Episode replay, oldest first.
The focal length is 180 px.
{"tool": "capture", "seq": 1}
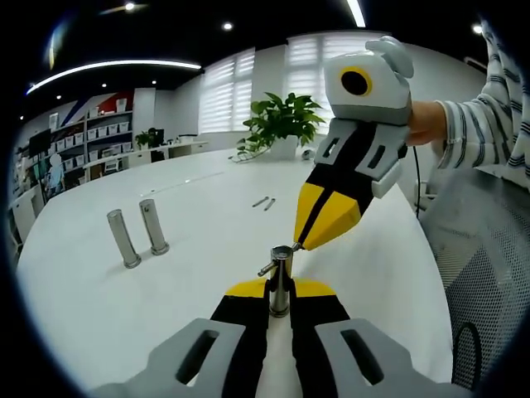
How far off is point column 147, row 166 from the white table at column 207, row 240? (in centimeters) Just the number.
81

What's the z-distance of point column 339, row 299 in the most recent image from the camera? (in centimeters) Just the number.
14

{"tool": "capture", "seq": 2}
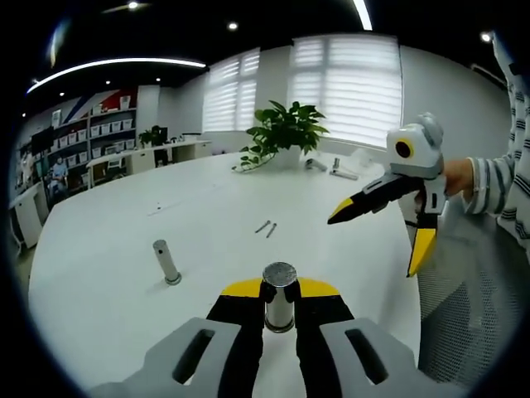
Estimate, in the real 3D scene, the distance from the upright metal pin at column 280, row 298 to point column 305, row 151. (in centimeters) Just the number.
96

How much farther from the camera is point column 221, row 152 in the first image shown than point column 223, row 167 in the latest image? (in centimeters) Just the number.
28

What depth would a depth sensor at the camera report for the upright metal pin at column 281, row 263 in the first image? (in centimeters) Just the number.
10

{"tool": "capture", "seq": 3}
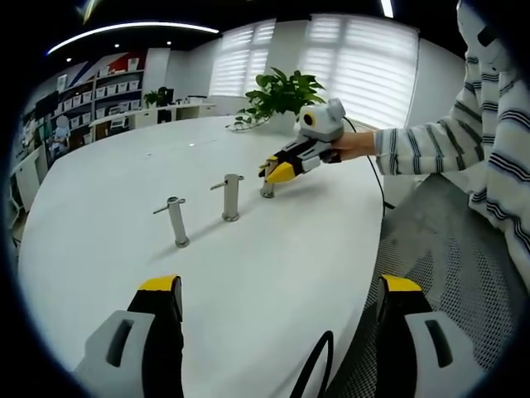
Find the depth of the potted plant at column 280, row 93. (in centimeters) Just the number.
73

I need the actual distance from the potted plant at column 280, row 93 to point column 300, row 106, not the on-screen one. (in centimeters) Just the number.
12

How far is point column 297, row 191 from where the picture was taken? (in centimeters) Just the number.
36

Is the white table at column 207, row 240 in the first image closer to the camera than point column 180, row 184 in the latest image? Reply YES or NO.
YES.

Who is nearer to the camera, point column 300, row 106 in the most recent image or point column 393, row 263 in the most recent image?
point column 393, row 263 in the most recent image

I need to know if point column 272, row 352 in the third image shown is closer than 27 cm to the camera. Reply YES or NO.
YES.

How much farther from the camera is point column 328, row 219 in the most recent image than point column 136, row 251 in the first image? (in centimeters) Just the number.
13

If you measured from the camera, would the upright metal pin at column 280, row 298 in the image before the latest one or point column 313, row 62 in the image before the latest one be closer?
upright metal pin at column 280, row 298 in the image before the latest one

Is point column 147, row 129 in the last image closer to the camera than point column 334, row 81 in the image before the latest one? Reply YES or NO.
YES.

